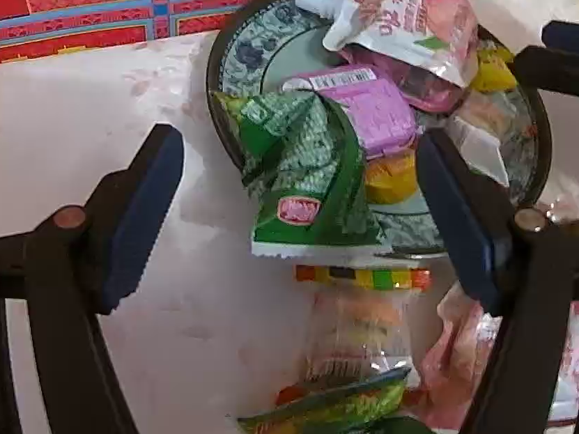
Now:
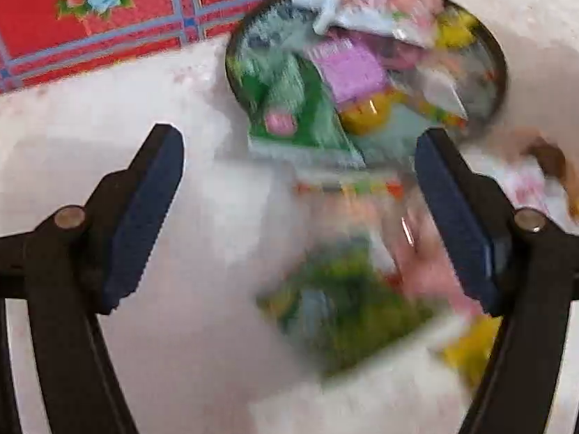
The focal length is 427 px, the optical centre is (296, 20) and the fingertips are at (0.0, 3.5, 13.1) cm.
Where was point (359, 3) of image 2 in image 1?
[386, 18]
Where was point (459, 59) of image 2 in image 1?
[496, 107]
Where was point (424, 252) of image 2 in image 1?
[461, 371]
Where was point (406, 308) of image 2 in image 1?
out of view
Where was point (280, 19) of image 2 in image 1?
[277, 22]
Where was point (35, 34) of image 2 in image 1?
out of view
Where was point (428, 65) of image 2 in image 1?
[466, 115]
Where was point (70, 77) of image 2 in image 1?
[2, 64]
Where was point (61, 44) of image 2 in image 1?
out of view
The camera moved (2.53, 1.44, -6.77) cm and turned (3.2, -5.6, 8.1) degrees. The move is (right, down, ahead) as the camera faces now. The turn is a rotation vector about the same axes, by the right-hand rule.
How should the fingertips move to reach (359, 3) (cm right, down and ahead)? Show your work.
Same point in image 1: (386, 18)
Lens distortion: small
With the camera's turn undone = (386, 18) rotated by (-3.2, 5.6, -8.1) degrees = (431, 26)
Parallax in x = 431 - 359 = 72 px
Pixels from centre = 431 - 296 = 135 px
Depth = (focal length * move right - pixels from centre * move ahead) / parallax = (427 * 2.53 - 135 * (-6.77)) / 72 = (1080.31 - (-913.95)) / 72 = 1994.26 / 72 = 27.7 cm
Right of the camera = (x - centre x) * depth / focal length = (359 - 296) * 27.7 / 427 = 4.1 cm
Down from the camera = (y - centre y) * depth / focal length = (3 - 20) * 27.7 / 427 = -1.1 cm
Offset = (right, down, depth) - fingertips = (4.1, -1.1, 27.7) - (0.0, 3.5, 13.1) = (4.1, -4.6, 14.6) cm
Would the fingertips close on that exact spot? no
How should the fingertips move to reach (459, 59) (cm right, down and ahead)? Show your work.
Same point in image 1: (496, 107)
Lens distortion: too large to triangulate
Depth by eye: about 23.9 cm
Right of the camera: about 9.6 cm
Down from the camera: about 2.3 cm
Offset = (right, down, depth) - fingertips = (9.6, 2.3, 23.9) - (0.0, 3.5, 13.1) = (9.6, -1.2, 10.8) cm
Would the fingertips close on that exact spot? no
